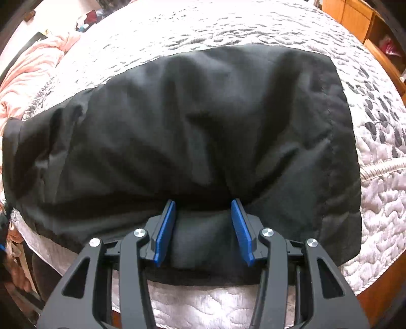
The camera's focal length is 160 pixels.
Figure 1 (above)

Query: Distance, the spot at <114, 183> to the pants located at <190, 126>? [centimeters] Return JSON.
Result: {"result_cm": 7.1}
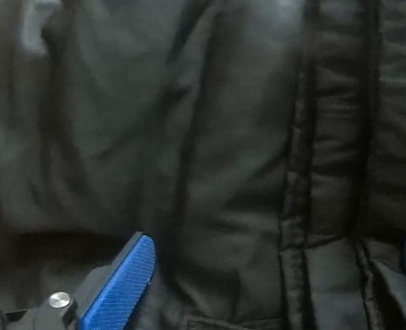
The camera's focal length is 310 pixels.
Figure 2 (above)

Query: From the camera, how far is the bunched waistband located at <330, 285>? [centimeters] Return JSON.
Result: {"result_cm": 9.3}
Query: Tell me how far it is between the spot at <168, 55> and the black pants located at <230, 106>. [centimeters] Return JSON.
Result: {"result_cm": 3.5}
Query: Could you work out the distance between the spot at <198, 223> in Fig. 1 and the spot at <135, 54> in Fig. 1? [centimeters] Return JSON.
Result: {"result_cm": 24.7}
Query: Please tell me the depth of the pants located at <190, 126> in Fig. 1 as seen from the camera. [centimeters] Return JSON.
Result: {"result_cm": 10.2}
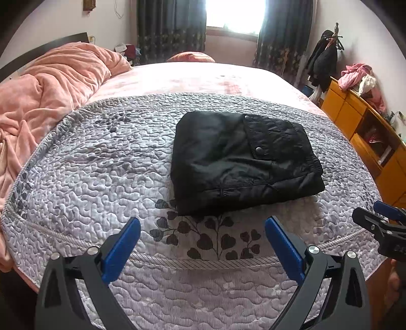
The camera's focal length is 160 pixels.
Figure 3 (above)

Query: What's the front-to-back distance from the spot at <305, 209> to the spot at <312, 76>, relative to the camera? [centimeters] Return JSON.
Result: {"result_cm": 162.4}
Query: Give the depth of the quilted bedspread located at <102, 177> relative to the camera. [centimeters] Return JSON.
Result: {"result_cm": 30.4}
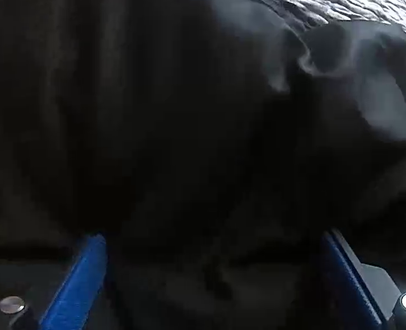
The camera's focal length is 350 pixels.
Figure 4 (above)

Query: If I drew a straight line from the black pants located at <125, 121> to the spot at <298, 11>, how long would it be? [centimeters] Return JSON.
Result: {"result_cm": 17.7}
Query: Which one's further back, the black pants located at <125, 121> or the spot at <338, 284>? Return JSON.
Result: {"result": "black pants located at <125, 121>"}
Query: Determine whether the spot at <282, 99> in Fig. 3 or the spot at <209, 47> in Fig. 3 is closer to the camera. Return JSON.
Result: {"result": "spot at <282, 99> in Fig. 3"}
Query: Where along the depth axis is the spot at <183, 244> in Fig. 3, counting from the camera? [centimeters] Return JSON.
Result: {"result_cm": 23.7}
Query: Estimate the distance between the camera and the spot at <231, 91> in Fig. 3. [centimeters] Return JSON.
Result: {"result_cm": 66.8}
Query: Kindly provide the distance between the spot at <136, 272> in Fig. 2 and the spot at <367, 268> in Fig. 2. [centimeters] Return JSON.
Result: {"result_cm": 7.9}
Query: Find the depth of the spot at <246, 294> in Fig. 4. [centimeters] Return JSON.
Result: {"result_cm": 11.5}
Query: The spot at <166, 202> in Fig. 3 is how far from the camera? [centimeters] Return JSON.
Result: {"result_cm": 28.3}
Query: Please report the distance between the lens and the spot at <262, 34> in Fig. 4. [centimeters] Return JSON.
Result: {"result_cm": 14.2}
